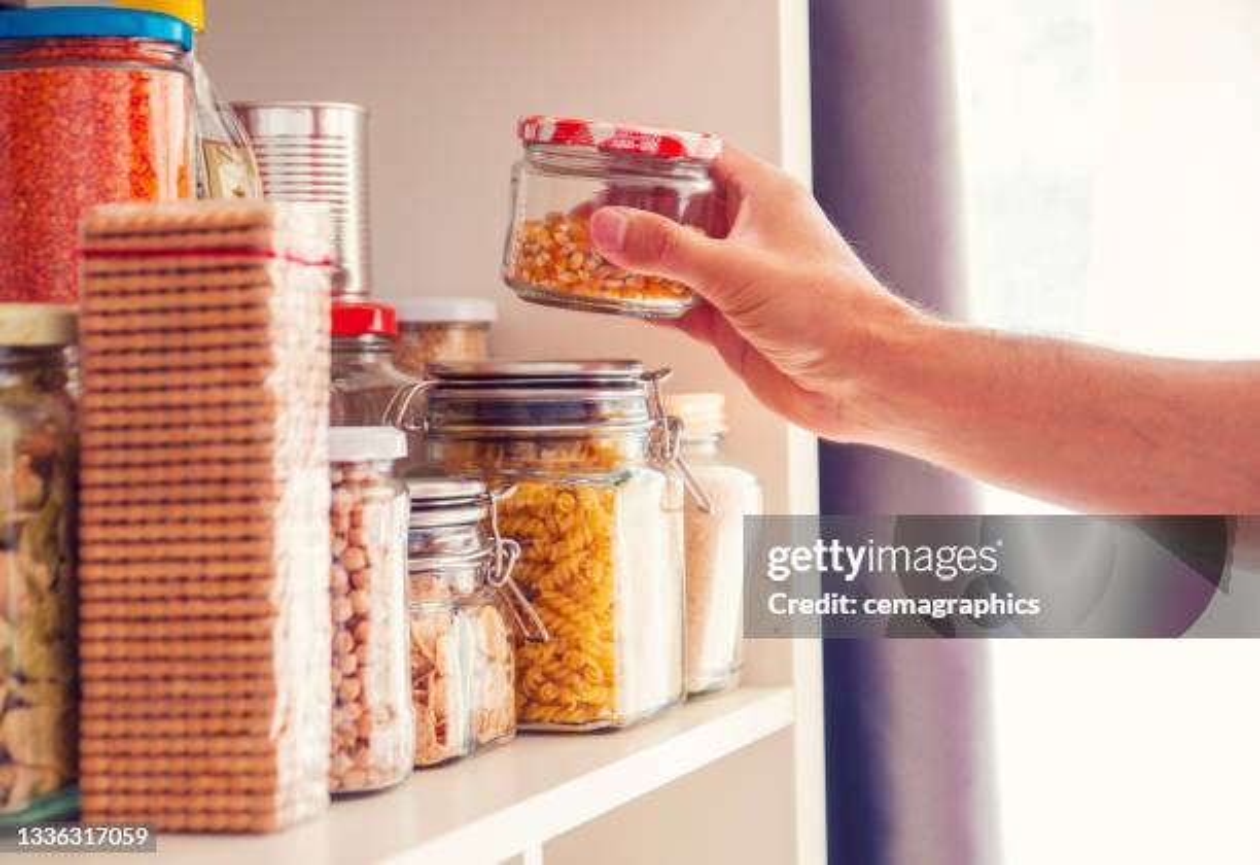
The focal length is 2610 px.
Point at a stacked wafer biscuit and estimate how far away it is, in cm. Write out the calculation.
Position in the image: (204, 517)
Edge pixels: (204, 202), (204, 826)
Span in the image = 826 − 202 = 624 px
Physical span ≈ 21.0 cm
Depth = focal length × physical span / span in the image = 2610 × 21.0 / 624 = 87.8 cm
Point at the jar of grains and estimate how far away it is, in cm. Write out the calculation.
Position in the image: (577, 526)
Edge pixels: (528, 365), (635, 719)
Span in the image = √((635 − 528)² + (719 − 365)²) = 370 px
Physical span ≈ 15.5 cm
Depth = focal length × physical span / span in the image = 2610 × 15.5 / 370 = 109.3 cm
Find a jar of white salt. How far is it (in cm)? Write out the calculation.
Position in the image: (713, 544)
Edge pixels: (709, 394), (717, 688)
Span in the image = √((717 − 709)² + (688 − 394)²) = 294 px
Physical span ≈ 13.4 cm
Depth = focal length × physical span / span in the image = 2610 × 13.4 / 294 = 119.0 cm
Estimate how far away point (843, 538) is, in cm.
136.4
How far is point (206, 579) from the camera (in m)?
0.875
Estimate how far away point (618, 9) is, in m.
1.274
